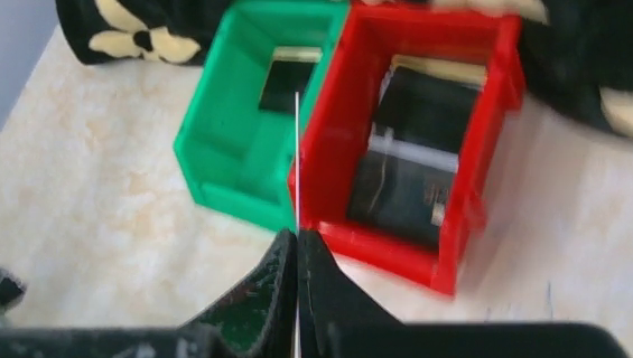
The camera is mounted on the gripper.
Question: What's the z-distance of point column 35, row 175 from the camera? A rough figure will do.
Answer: Around 0.63 meters.

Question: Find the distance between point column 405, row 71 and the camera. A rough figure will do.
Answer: Around 0.38 meters.

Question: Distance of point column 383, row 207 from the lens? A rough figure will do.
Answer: Around 0.37 meters.

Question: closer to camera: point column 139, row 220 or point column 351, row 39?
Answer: Point column 351, row 39.

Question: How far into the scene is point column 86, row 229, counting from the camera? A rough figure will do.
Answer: Around 0.55 meters.

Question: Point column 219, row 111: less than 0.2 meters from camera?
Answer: Nope.

